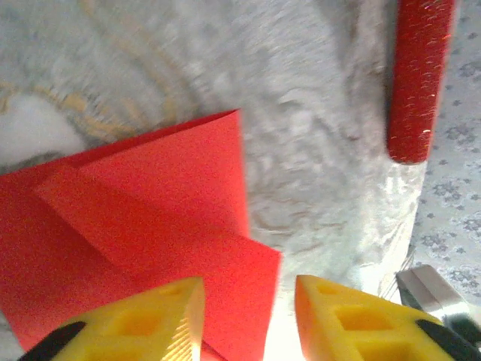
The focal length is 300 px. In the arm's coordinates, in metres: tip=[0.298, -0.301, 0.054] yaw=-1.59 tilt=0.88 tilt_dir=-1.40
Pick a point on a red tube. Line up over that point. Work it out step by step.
Red tube: pixel (417, 75)
Going straight down, the gripper lands at: (174, 251)
Offset right in the picture ≈ 0.232 m
Offset up in the picture ≈ 0.072 m
Picture right, in the arm's axes = (cos(yaw), sin(yaw)) = (cos(-1.59), sin(-1.59)) = (-0.019, -1.000)
Picture up, in the arm's axes = (-sin(yaw), cos(yaw)) = (1.000, -0.019)
Move = offset right × picture right + offset up × picture up = 0.232 × (-0.019, -1.000) + 0.072 × (1.000, -0.019) = (0.068, -0.233) m
Goal = tip + move = (0.298, -0.301) + (0.068, -0.233) = (0.366, -0.534) m
Length of the move = √(0.068² + (-0.233)²) = 0.243 m
Lined up before the move (within 0.02 m)? 0.243 ≥ 0.02, so no
